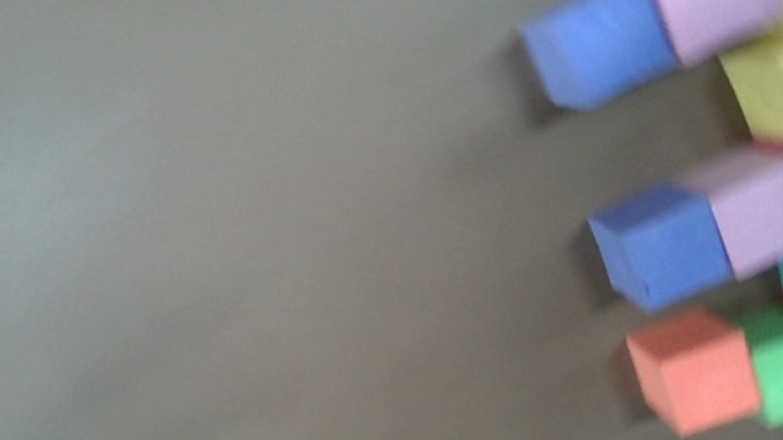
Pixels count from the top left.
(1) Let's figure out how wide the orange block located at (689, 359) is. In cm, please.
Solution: 8
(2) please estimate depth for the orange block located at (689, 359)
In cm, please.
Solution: 45
